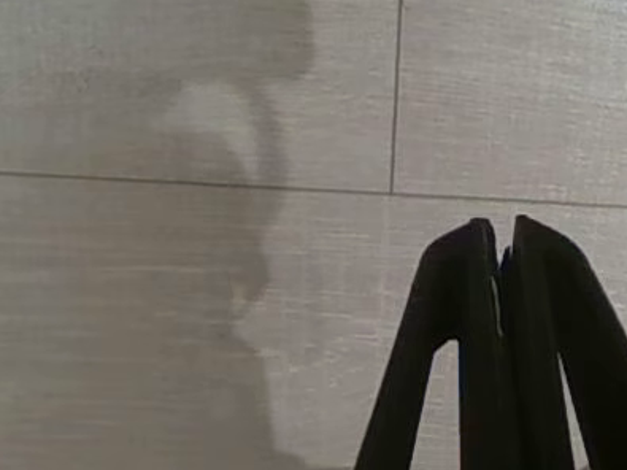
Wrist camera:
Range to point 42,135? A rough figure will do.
Roughly 45 cm from the viewpoint.
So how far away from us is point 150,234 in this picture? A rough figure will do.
Maybe 46 cm.
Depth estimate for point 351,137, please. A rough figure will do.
Roughly 43 cm from the viewpoint.
